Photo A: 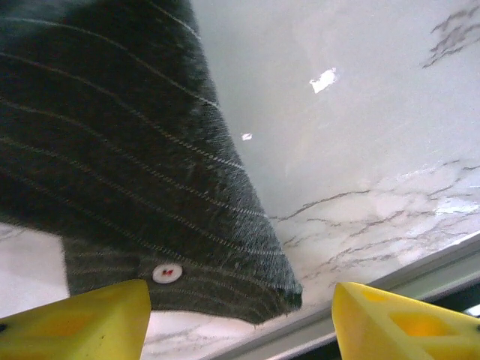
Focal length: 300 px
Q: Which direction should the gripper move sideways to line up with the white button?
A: Left
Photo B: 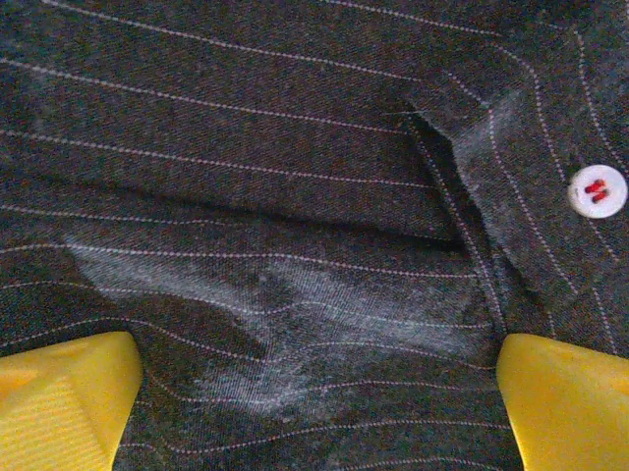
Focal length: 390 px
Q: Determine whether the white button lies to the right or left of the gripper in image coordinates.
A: Right
